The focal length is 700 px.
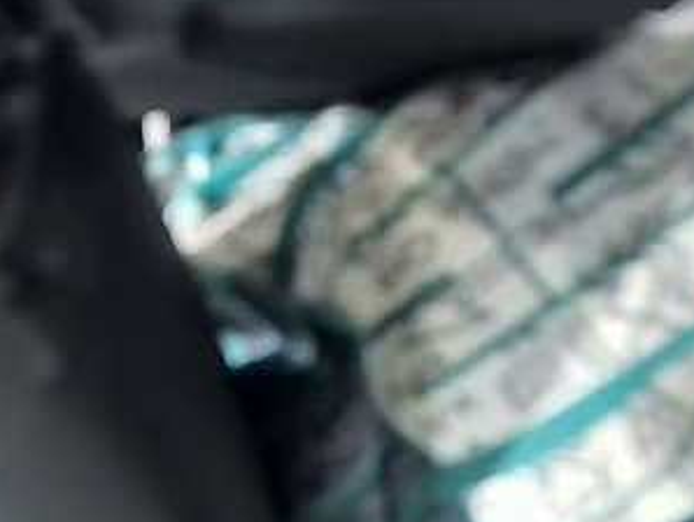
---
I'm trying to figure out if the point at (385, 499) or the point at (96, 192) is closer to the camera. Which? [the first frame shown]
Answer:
point at (96, 192)
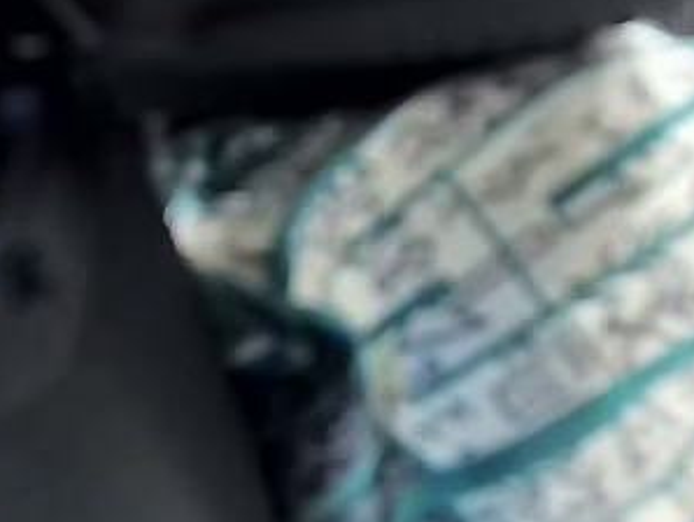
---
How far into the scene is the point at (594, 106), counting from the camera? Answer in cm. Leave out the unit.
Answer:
8.0
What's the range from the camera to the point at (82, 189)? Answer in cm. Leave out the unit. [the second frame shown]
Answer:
6.7
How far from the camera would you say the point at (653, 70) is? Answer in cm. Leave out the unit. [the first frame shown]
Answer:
7.5
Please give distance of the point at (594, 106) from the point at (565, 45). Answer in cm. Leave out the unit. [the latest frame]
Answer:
0.8
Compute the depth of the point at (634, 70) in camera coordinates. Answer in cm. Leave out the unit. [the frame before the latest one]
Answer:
7.4
